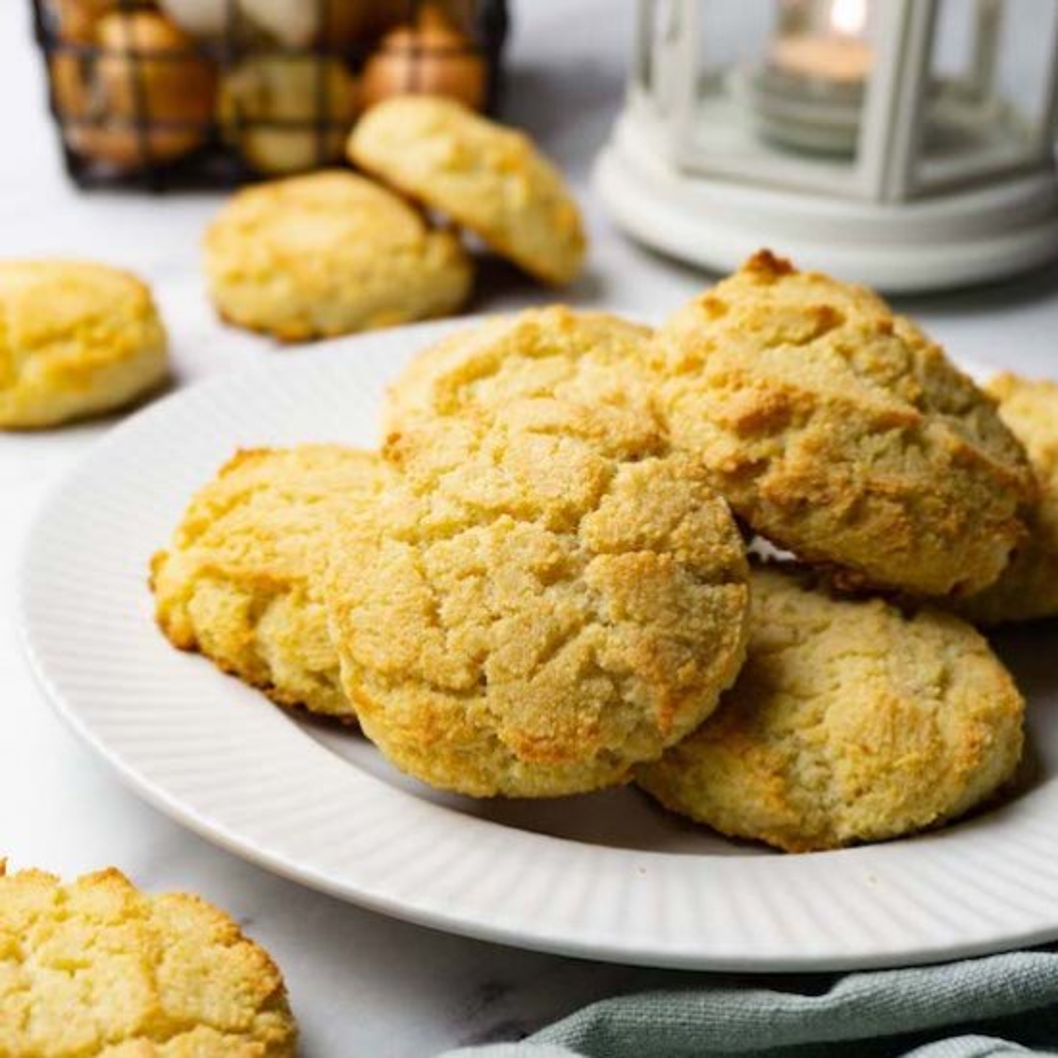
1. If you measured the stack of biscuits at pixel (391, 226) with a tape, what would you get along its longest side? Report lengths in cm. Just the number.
9.7
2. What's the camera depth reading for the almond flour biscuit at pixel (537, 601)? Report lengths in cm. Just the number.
43.0
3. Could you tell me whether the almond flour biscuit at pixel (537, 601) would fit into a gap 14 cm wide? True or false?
True.
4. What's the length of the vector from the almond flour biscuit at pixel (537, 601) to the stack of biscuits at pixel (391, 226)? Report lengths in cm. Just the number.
23.1
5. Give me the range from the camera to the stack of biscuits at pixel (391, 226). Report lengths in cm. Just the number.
63.7
